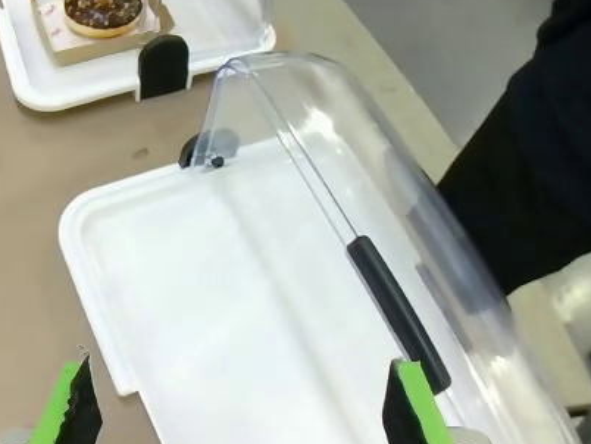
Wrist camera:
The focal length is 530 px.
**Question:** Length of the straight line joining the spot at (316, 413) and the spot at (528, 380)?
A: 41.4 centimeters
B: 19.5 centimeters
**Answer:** B

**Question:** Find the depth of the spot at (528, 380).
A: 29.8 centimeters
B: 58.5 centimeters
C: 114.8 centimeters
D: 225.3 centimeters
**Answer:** A

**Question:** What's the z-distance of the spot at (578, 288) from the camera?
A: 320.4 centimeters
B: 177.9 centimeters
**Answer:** B

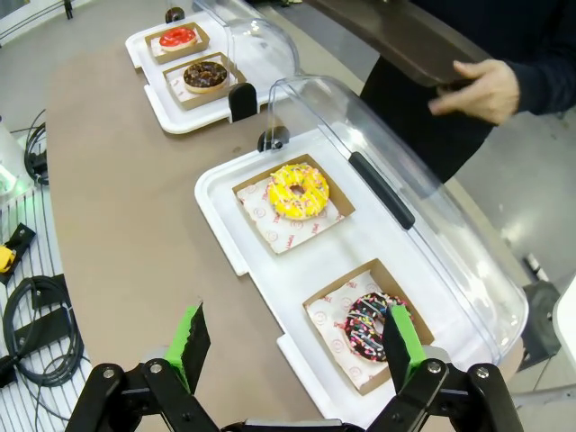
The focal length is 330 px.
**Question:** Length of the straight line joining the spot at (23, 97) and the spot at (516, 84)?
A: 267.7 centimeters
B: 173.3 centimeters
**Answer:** A

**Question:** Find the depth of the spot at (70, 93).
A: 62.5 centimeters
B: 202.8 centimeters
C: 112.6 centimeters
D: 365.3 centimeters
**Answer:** A

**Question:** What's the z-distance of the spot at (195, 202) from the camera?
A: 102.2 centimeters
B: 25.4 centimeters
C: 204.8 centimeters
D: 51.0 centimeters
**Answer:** D

